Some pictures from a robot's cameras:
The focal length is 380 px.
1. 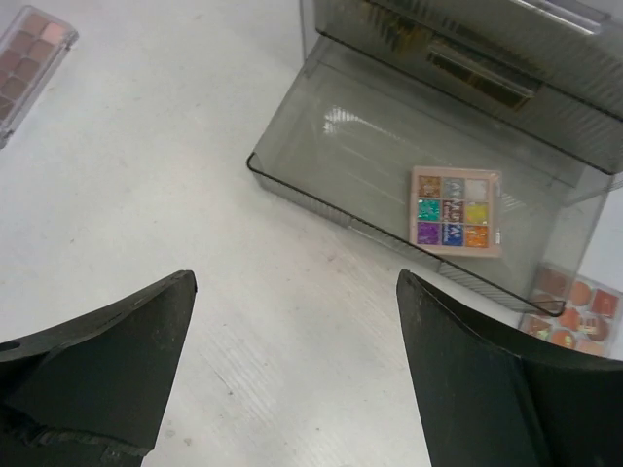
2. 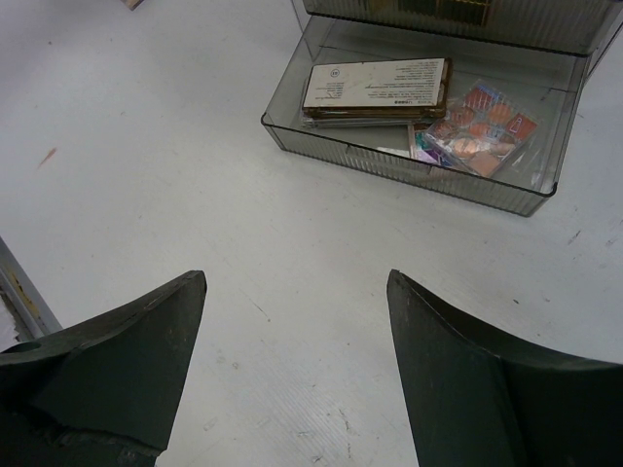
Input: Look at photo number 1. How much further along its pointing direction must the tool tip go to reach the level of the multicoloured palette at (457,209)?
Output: 5 in along the approach axis.
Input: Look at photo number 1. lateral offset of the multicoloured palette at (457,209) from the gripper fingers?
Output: My estimate is 5 in to the right.
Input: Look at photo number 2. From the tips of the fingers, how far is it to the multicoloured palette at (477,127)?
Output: It measures 10 in.
